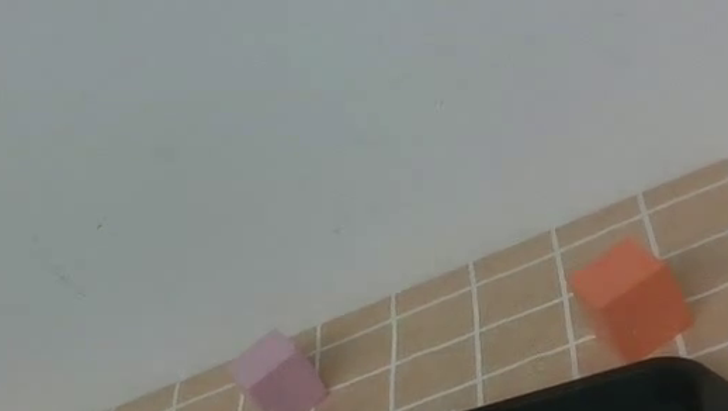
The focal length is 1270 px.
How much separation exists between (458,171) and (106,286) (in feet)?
0.692

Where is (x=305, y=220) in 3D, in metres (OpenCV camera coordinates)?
(-0.032, 0.008, 0.690)

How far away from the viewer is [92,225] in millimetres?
696

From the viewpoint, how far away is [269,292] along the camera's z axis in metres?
0.717

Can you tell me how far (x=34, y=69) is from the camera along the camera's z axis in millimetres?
647

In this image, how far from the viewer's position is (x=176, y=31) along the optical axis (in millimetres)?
634

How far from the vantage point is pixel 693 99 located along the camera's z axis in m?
0.646

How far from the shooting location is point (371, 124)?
25.92 inches

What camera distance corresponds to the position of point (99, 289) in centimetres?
71.9

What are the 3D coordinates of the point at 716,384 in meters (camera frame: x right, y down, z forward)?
(0.136, 0.070, 0.494)

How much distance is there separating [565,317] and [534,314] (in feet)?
0.063

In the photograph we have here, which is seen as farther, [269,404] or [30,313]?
[30,313]

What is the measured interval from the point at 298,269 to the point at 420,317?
0.254 ft

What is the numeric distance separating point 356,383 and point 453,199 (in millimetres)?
111

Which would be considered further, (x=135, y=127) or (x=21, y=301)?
(x=21, y=301)

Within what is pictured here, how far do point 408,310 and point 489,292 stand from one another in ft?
0.166

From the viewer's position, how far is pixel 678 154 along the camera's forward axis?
662 mm

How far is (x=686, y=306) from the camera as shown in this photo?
561 millimetres

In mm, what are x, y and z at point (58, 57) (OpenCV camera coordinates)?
(-153, -74, 643)

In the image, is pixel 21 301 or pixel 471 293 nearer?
pixel 471 293

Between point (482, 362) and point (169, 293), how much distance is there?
199 millimetres
